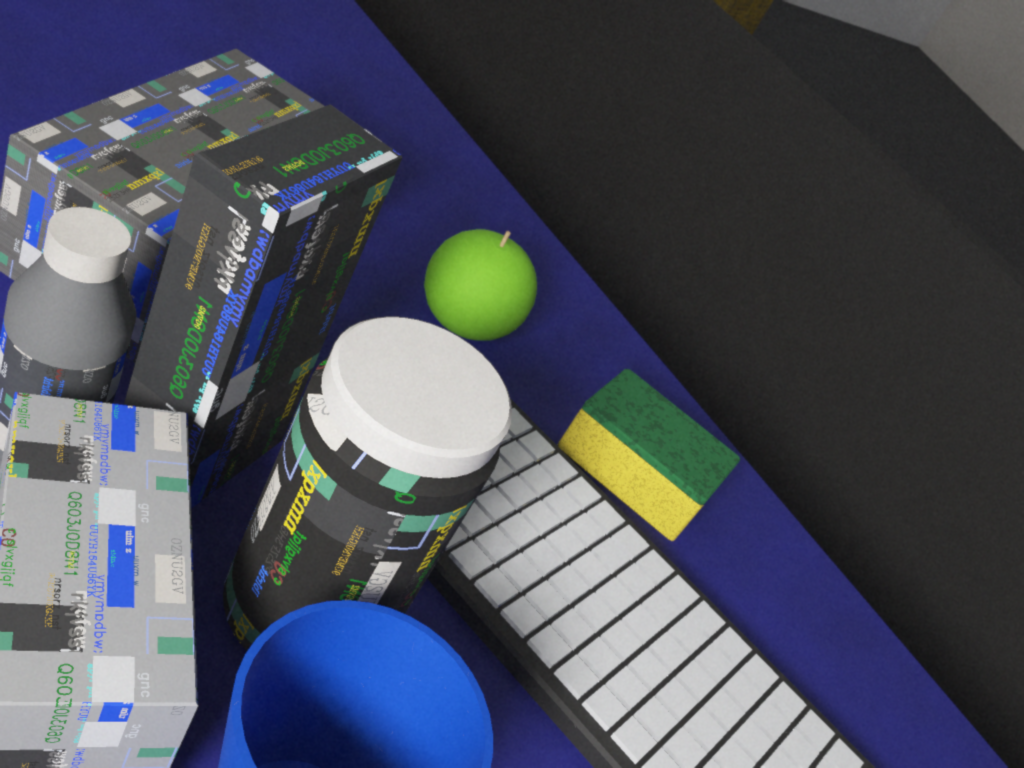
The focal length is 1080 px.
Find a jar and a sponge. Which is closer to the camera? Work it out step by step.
Jar: pixel (370, 475), depth: about 38.1 cm
Sponge: pixel (647, 452), depth: about 61.4 cm
Depths: 38.1 < 61.4
Closer to the camera: jar
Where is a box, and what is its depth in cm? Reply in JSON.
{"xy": [257, 283], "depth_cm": 40.5}
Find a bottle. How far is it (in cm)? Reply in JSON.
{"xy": [69, 315], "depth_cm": 42.1}
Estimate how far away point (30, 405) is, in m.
0.412
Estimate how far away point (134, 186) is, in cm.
52.1
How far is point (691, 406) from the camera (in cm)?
73.8
